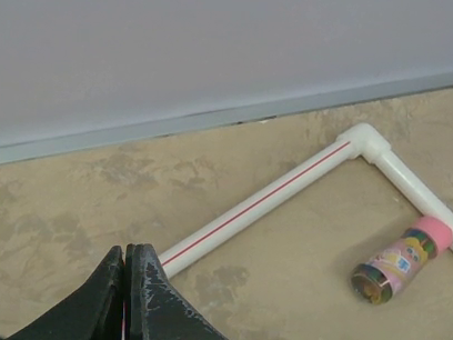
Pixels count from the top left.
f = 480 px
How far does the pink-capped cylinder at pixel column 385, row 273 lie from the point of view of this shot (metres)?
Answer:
It's 0.472 m away.
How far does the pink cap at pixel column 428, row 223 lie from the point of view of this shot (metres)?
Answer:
It's 0.519 m away.
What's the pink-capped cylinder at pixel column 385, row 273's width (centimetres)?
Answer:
Around 3.8 cm across.
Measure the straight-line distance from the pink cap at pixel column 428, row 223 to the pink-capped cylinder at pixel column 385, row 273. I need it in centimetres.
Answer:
Looks like 9.5 cm.
